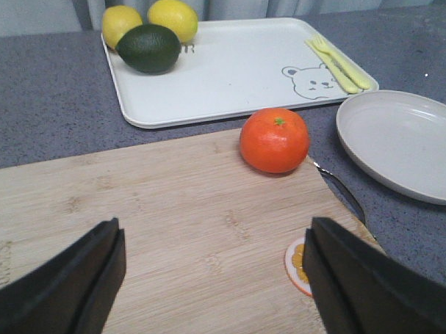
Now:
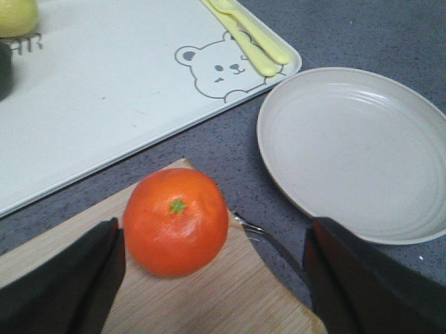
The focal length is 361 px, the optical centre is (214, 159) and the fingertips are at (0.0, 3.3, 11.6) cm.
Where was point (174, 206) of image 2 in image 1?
[277, 121]
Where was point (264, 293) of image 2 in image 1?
[326, 201]
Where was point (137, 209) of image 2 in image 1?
[254, 120]
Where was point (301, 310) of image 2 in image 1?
[350, 216]
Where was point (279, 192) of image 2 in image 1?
[347, 158]
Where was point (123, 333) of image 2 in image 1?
[229, 193]
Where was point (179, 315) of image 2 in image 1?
[266, 195]
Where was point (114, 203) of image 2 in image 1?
[230, 133]
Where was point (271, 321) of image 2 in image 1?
[328, 215]
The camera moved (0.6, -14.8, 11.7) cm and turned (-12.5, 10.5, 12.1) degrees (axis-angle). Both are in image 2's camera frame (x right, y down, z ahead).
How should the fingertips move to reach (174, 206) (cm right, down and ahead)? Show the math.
Match in image 1: (277, 121)
Lens distortion: small
With the camera's turn undone = (277, 121) rotated by (12.5, -10.5, -12.1) degrees = (194, 34)
Parallax in y = 34 - 206 = -172 px
Pixels from centre = 34 - 159 = -125 px
Depth = (focal length * move down - pixels from centre * move ahead) / parallax = (361 * (-14.8) - (-125) * 11.7) / (-172) = (-5342.8 - (-1462.5)) / (-172) = -3880.3 / (-172) = 22.6 cm
Right of the camera = (x - centre x) * depth / focal length = (174 - 214) * 22.6 / 361 = -2.5 cm
Down from the camera = (y - centre y) * depth / focal length = (206 - 159) * 22.6 / 361 = 2.9 cm
From the fingertips = (right, down, depth) - fingertips = (-2.5, 2.9, 22.6) - (0.0, 3.3, 11.6) = (-2.5, -0.4, 11.0) cm
Between the fingers? no
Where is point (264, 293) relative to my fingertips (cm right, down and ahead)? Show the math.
Match in image 1: (326, 201)
Lens distortion: small
With the camera's turn undone = (326, 201) rotated by (12.5, -10.5, -12.1) degrees = (255, 105)
Parallax in y = 105 - 293 = -188 px
Pixels from centre = 105 - 159 = -54 px
Depth = (focal length * move down - pixels from centre * move ahead) / parallax = (361 * (-14.8) - (-54) * 11.7) / (-188) = (-5342.8 - (-631.8)) / (-188) = -4711 / (-188) = 25.1 cm
Right of the camera = (x - centre x) * depth / focal length = (264 - 214) * 25.1 / 361 = 3.5 cm
Down from the camera = (y - centre y) * depth / focal length = (293 - 159) * 25.1 / 361 = 9.3 cm
From the fingertips = (right, down, depth) - fingertips = (3.5, 9.3, 25.1) - (0.0, 3.3, 11.6) = (3.5, 6.0, 13.5) cm
Between the fingers? no
